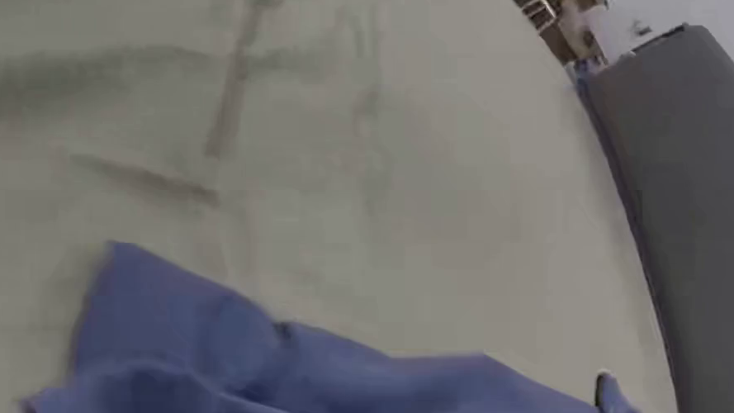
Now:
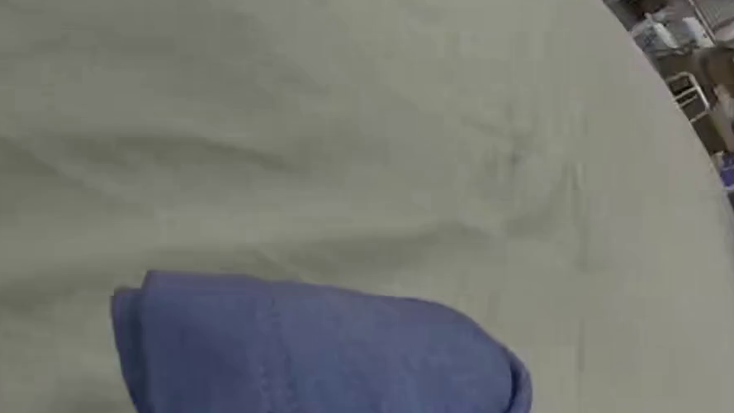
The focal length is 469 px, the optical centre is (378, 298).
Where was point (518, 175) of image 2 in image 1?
[316, 38]
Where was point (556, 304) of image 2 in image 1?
[375, 167]
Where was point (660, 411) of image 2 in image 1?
[523, 284]
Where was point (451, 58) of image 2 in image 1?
out of view
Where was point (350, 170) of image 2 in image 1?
[96, 30]
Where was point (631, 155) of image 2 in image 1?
[460, 36]
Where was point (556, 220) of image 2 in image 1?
[368, 85]
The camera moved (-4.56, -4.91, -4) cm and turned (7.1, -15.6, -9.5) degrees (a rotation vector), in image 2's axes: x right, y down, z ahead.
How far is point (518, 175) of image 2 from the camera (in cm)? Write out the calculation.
Same point in image 1: (316, 38)
Lens distortion: too large to triangulate
Estimated depth ≈ 37.8 cm
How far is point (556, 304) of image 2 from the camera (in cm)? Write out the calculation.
Same point in image 1: (375, 167)
Lens distortion: too large to triangulate
Estimated depth ≈ 36.0 cm
